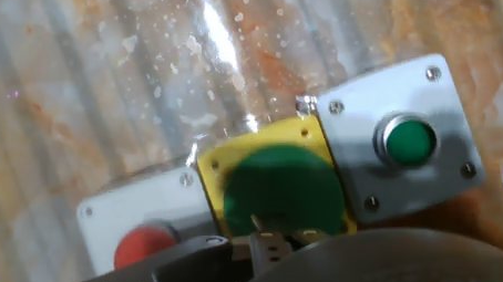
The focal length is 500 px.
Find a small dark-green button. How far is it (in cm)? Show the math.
Location: (412, 136)
Edge pixels: (387, 143), (435, 143)
Size in pixels = 435 - 387 = 48 px
Physical size: about 2.4 cm
Depth = focal length * physical size / size in pixels = 500 * 2.4 / 48 = 25.0 cm
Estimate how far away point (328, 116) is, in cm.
26.5
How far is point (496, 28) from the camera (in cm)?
32.9
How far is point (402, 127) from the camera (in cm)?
25.2
